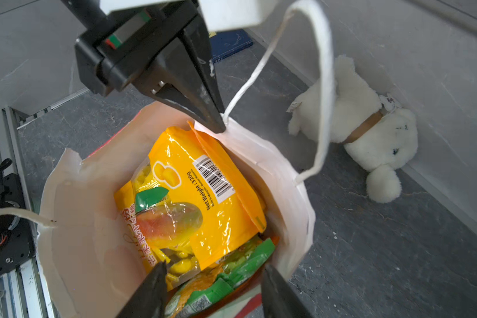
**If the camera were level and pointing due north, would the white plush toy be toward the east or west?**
East

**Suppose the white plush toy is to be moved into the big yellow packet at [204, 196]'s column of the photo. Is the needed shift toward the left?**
Yes

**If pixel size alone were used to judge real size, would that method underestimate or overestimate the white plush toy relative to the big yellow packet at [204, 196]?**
Underestimate

